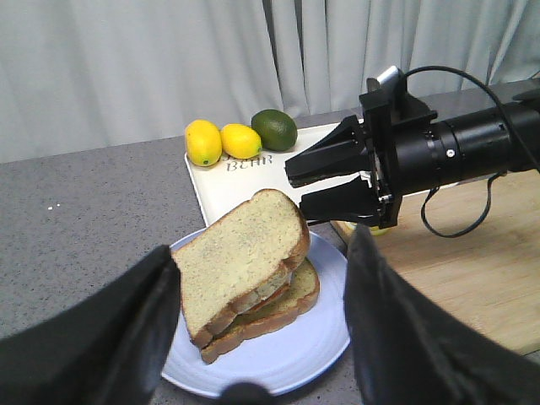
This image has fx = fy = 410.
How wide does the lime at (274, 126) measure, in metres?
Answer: 0.061 m
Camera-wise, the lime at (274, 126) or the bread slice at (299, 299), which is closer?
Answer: the bread slice
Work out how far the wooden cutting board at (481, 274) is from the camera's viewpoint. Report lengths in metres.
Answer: 0.436 m
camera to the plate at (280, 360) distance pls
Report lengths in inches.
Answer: 14.8 in
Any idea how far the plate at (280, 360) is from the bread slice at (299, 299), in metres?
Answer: 0.059 m
